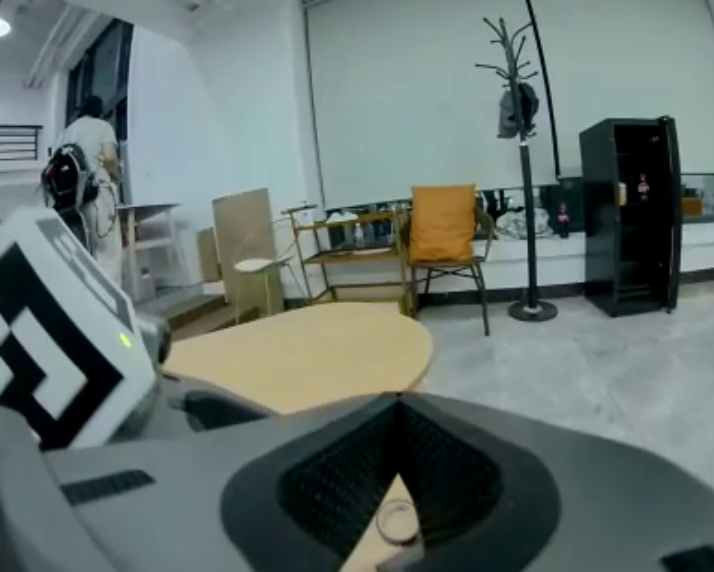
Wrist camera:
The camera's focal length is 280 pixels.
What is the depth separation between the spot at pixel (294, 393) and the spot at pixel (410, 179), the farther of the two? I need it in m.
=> Approximately 1.39 metres
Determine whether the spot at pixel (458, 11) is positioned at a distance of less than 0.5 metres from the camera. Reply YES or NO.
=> NO
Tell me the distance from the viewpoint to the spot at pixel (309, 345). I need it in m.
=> Approximately 0.56 metres
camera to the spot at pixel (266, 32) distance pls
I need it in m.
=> Approximately 1.64 metres
